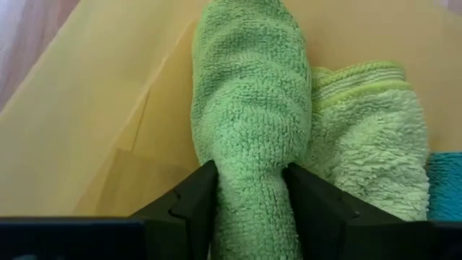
To line the gripper up with the teal towel at [447, 188], it needs to move 112 millimeters right.
To line the gripper up with the rolled lime green towel at [248, 108], it needs to move 4 millimeters left.
The forward distance from the fingertips along the gripper's axis to the teal towel at [447, 188] is 17 millimeters.
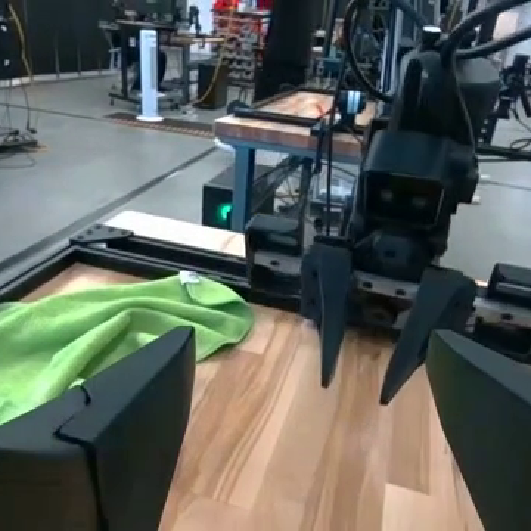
To line the gripper up with the crumpled lime green microfiber towel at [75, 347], it needs to move 184 millimeters left.
The forward distance from the fingertips along the gripper's axis to the crumpled lime green microfiber towel is 263 millimeters.
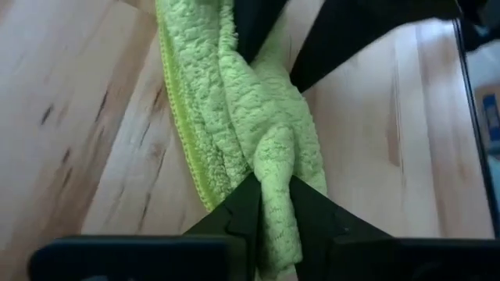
To line the gripper up with the towel at [275, 159], it needs to move 2 millimeters left.
